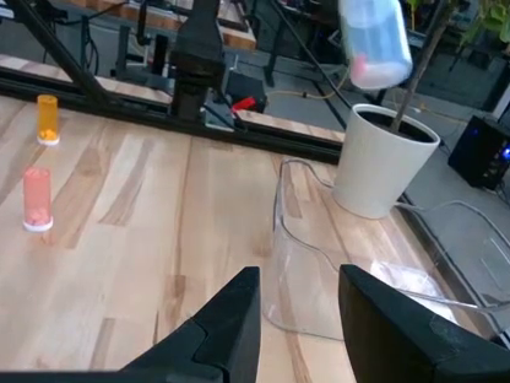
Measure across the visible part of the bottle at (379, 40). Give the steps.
Real span ≈ 3.2 cm
Opposite edges: (345, 47), (405, 35)
Span in the image = √((405 - 345)² + (47 - 35)²) = 61 px
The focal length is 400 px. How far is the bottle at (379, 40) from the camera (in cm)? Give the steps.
Depth = focal length · real span / span in the image = 400 · 3.2 / 61 = 21.0 cm
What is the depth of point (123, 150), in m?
0.58
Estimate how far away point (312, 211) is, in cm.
58.3
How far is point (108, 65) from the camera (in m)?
2.38
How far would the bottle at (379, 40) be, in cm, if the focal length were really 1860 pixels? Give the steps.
Depth = focal length · real span / span in the image = 1860 · 3.2 / 61 = 97.6 cm
